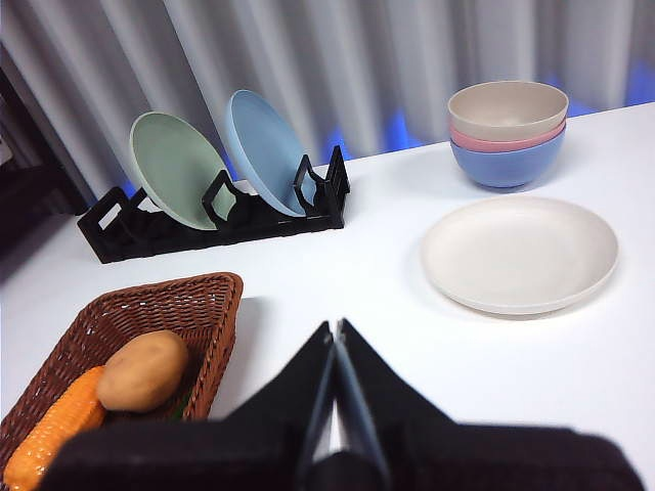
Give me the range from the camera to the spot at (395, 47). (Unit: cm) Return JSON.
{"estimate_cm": 73.6}
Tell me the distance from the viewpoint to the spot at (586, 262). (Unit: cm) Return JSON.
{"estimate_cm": 47.6}
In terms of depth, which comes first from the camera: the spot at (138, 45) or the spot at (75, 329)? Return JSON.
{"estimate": "spot at (75, 329)"}
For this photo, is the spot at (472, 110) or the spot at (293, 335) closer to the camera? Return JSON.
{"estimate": "spot at (293, 335)"}
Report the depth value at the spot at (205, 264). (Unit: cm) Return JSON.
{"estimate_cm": 65.9}
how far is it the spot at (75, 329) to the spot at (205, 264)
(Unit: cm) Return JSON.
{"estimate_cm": 20.0}
